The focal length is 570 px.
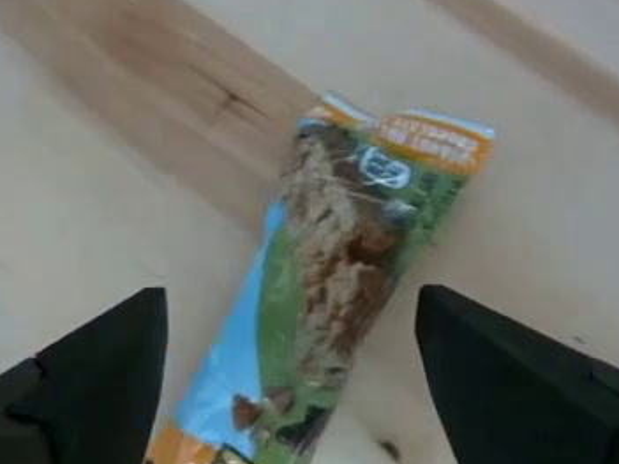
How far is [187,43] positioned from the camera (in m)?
0.150

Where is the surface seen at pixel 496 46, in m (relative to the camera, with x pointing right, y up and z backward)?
(0.045, 0.045, -0.143)

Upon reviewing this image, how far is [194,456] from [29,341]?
6.0 centimetres

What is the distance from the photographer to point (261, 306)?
0.124m

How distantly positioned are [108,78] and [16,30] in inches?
1.33

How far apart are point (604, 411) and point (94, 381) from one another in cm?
5.7

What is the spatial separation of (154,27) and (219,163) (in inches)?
1.70

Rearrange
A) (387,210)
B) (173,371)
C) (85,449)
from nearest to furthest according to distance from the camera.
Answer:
(85,449)
(387,210)
(173,371)

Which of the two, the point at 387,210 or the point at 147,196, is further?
the point at 147,196

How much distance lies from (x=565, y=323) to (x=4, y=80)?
160 millimetres

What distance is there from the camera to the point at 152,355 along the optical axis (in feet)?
0.303

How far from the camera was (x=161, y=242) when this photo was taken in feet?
0.481

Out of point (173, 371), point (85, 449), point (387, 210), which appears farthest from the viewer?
point (173, 371)

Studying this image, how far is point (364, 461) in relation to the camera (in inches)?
5.44

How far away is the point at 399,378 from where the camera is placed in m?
0.139

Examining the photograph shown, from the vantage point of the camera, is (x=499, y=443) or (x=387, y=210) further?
(x=387, y=210)

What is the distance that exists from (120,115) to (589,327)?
127 millimetres

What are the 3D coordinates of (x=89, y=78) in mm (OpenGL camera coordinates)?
(-62, 43, -152)

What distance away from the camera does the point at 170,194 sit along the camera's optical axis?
147mm

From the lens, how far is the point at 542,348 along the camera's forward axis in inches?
3.24

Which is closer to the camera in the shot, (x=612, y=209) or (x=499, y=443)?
(x=499, y=443)

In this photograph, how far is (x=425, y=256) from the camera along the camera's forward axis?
0.461ft

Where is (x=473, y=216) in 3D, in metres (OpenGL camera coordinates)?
(0.038, 0.004, -0.140)
